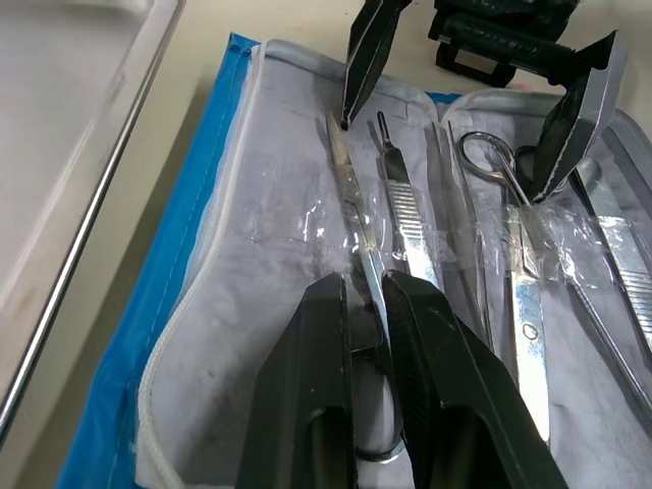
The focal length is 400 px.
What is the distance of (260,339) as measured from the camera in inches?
3.73

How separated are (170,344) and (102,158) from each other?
0.059 meters

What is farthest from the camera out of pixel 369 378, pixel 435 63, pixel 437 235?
pixel 435 63

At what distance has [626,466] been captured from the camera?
93 millimetres

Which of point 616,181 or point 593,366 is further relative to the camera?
point 616,181

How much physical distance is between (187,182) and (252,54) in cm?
6.6

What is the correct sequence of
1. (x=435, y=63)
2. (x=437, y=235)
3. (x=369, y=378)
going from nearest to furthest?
(x=369, y=378) → (x=437, y=235) → (x=435, y=63)

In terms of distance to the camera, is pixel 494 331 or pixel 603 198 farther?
pixel 603 198

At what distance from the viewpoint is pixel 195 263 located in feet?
0.337

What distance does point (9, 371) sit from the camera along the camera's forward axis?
74 mm

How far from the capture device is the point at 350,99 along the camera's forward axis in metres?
0.156

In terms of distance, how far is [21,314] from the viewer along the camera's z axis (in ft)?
0.272

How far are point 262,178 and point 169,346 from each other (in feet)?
0.195

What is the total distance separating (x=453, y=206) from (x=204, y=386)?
0.099m

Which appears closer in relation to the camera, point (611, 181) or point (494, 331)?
point (494, 331)

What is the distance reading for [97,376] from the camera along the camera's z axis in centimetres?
8.2

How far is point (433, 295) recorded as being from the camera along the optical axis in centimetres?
8.0

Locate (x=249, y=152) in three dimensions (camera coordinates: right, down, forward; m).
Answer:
(-0.026, -0.030, 0.131)

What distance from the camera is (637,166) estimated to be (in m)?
0.161

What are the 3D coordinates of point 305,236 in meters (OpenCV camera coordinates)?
(-0.007, -0.002, 0.117)

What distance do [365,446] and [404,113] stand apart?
0.433ft

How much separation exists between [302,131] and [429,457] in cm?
10.9

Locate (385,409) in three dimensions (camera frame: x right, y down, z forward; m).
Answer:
(0.013, 0.037, 0.091)
